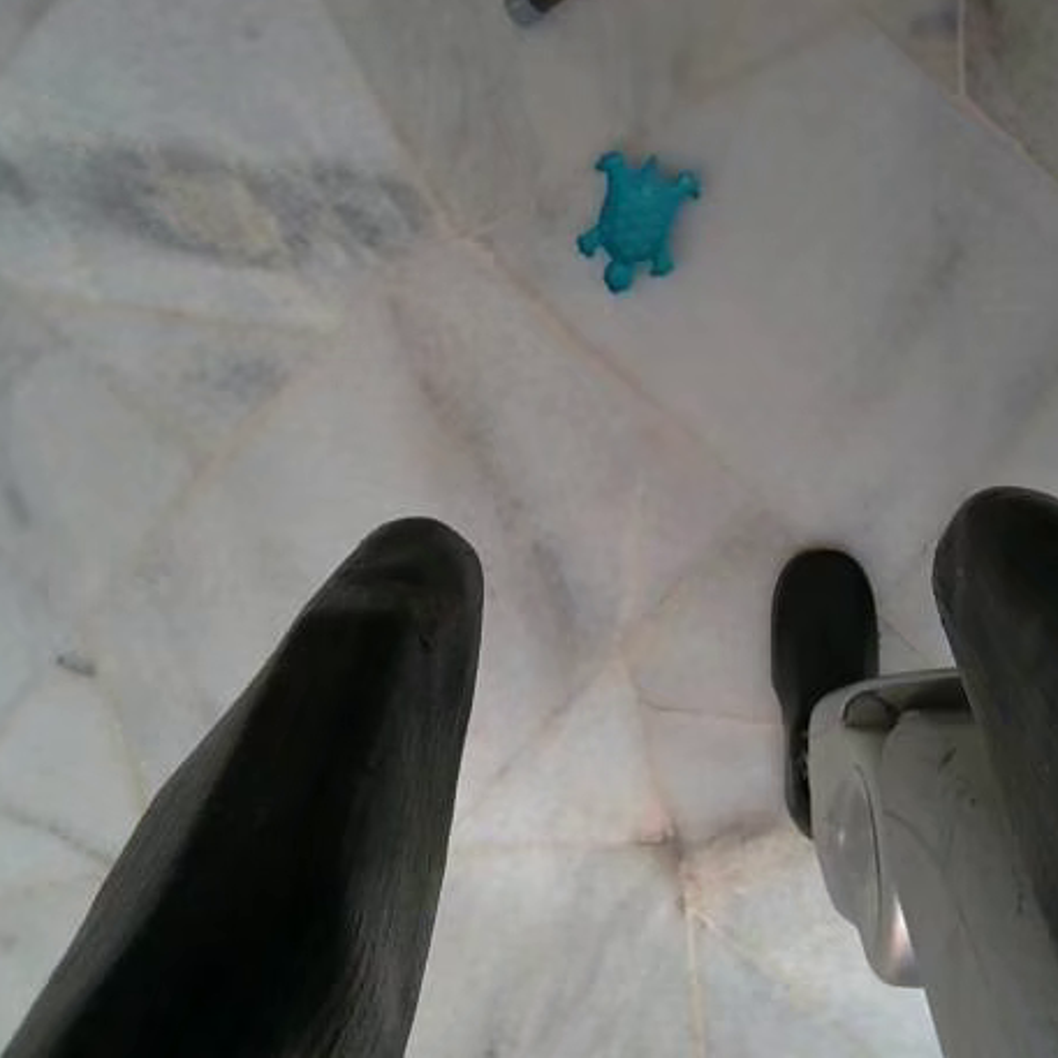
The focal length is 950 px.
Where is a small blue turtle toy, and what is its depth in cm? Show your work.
Pixel: (635, 218)
Edges: (620, 292), (653, 155)
Span in pixels = √((653 − 620)² + (292 − 155)²) = 141 px
True span ≈ 9.3 cm
Depth = focal length × true span / span in pixels = 950 × 9.3 / 141 = 62.7 cm
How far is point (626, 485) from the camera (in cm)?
64.9
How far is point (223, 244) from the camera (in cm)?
67.2
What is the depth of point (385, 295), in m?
0.66
